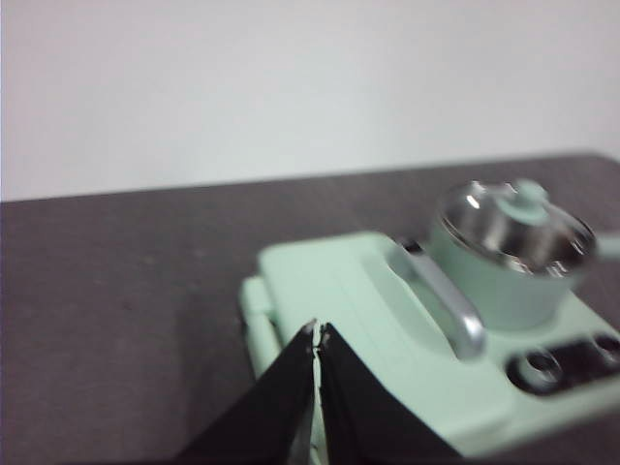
Compute the lateral displacement of the steel handle from the center of the fingertips. Give it in millimetres. Leave out the unit. Positive means left.
=> -110
Robot, how far are your fingertips from the small steamer, in millimetres? Leave out the unit.
=> 335
How far forward must the end effector still travel before its fingertips draw even with the steel handle, in millimetres? Leave out the unit.
=> 245
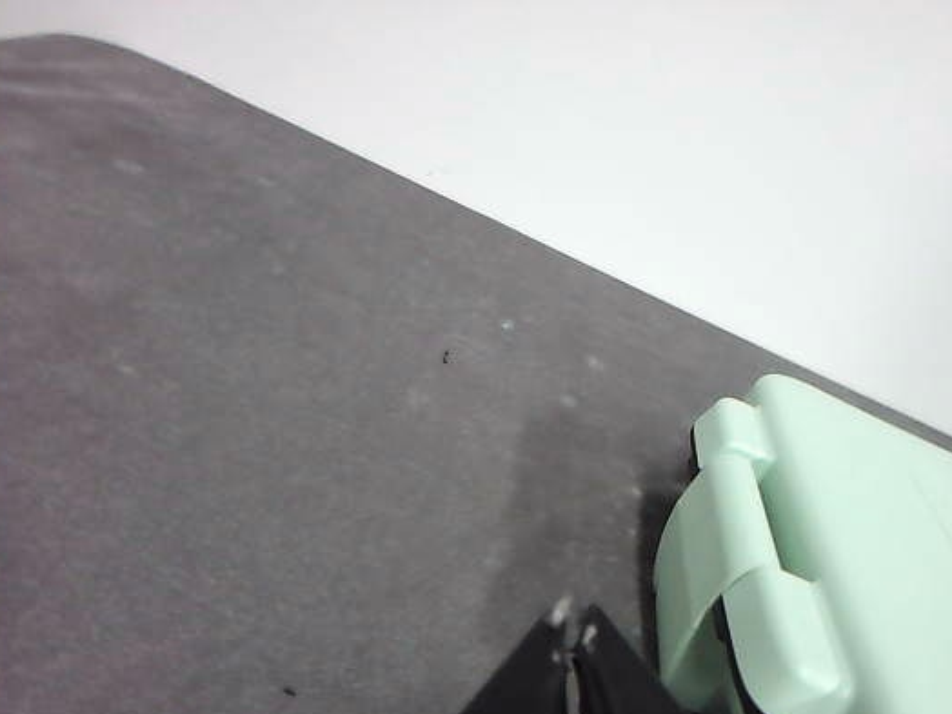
Compute the lateral displacement of the griddle at pixel column 887, row 620 from the center of the fingertips. Give it in millimetres. Leave out the unit. Use signs: + is left.
=> -97
How far forward must the end effector still travel before its fingertips draw even with the griddle at pixel column 887, row 620, in millimetres? Leave out the unit.
=> 118
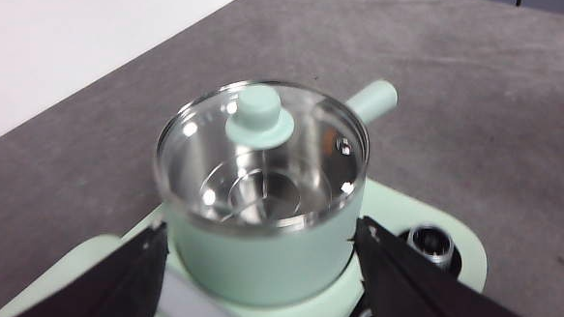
Compute the lateral displacement of the knob at pixel column 258, row 116 from the center of the fingertips. Give it in millimetres. Leave out the unit. Use signs: + is left.
=> 3
How far forward must the end effector still travel before its fingertips draw even with the knob at pixel column 258, row 116, in millimetres? Leave out the unit.
=> 174
